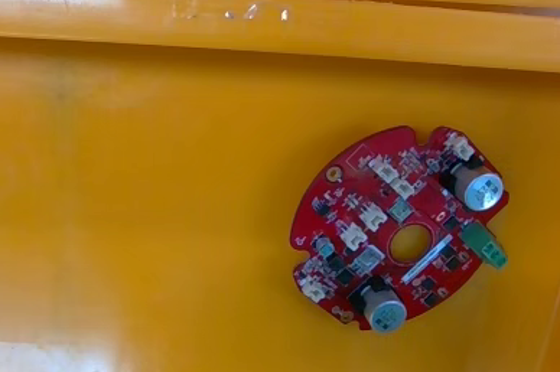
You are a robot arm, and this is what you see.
Is the board more than 4 centimetres in width?
Answer:
yes
Camera-to-board range? Use cm.
Answer:
23.1 centimetres
